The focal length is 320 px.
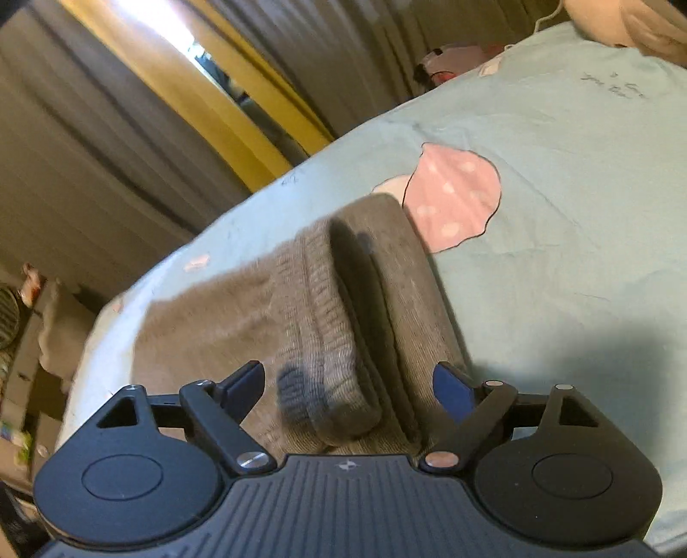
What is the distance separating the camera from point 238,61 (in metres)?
0.77

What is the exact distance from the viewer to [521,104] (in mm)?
267

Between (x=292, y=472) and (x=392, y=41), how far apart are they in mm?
1169

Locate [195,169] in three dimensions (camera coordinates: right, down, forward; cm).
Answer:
(-58.8, -47.0, 104.5)

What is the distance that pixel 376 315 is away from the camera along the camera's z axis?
0.19 meters

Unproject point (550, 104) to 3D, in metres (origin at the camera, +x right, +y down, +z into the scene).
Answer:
(0.209, -0.198, 0.243)

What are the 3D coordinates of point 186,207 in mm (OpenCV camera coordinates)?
(-673, -351, 1156)

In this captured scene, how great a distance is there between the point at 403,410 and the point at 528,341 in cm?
8.5

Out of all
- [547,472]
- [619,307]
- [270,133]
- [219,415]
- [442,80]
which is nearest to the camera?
[547,472]

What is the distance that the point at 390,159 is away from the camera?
329mm

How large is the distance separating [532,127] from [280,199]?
1.082ft

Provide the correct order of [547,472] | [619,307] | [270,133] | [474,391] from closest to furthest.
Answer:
1. [547,472]
2. [474,391]
3. [619,307]
4. [270,133]

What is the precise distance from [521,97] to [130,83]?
1.19 metres

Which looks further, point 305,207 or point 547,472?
point 305,207

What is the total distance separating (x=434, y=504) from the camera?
45 mm

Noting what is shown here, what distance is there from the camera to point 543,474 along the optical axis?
0.05 metres

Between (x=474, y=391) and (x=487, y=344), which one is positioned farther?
(x=487, y=344)

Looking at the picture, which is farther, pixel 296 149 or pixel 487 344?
pixel 296 149

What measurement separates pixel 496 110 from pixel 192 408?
1.214 feet

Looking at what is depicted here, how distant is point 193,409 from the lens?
7.3cm

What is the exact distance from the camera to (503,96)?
0.948 feet

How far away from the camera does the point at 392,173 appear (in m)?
0.32

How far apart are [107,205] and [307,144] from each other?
0.93 m
